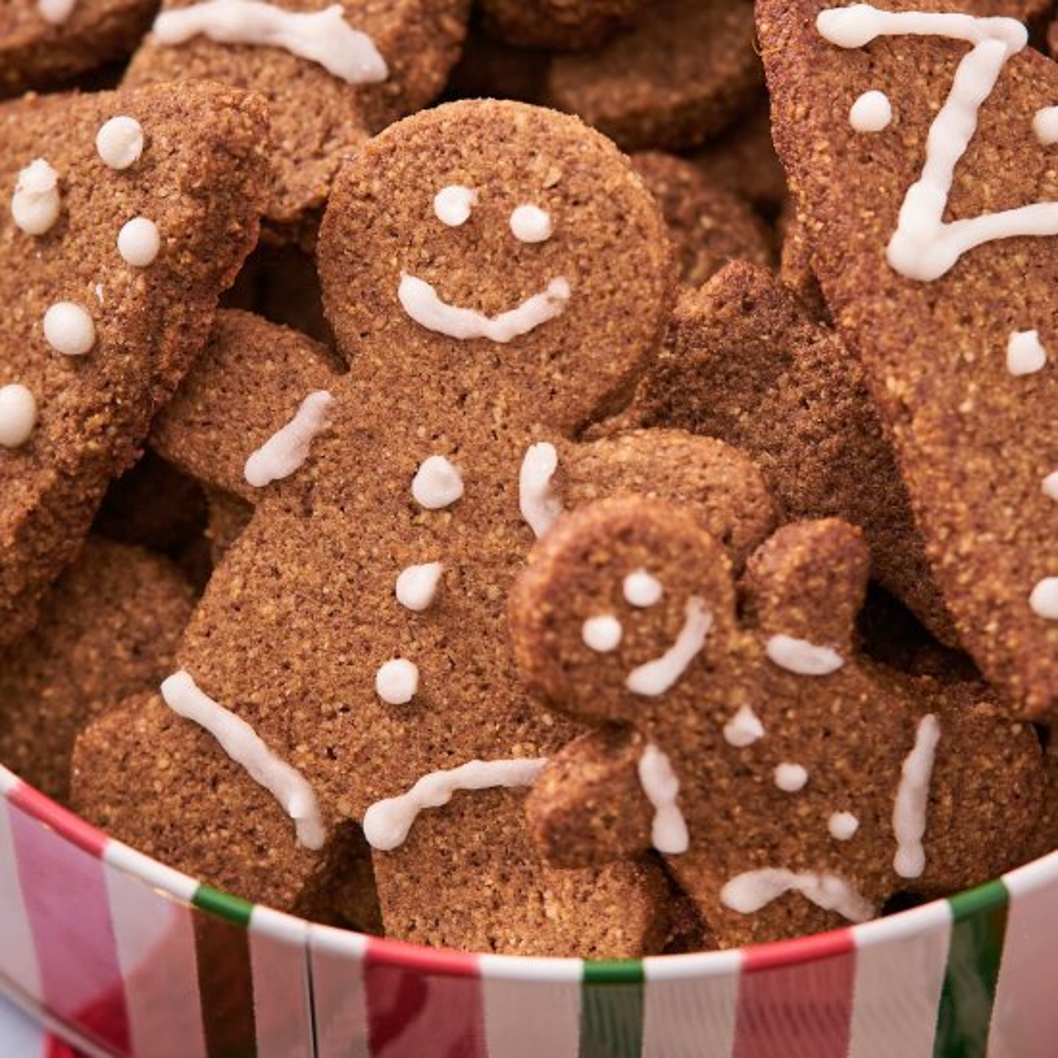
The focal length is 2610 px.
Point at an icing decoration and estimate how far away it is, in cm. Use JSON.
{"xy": [439, 793], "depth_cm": 30.5}
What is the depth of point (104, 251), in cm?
31.5
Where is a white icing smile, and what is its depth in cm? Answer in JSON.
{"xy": [476, 320], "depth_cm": 30.7}
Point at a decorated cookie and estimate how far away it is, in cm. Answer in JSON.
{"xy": [426, 541], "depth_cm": 30.9}
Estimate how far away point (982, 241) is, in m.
0.300
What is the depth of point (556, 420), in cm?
30.8
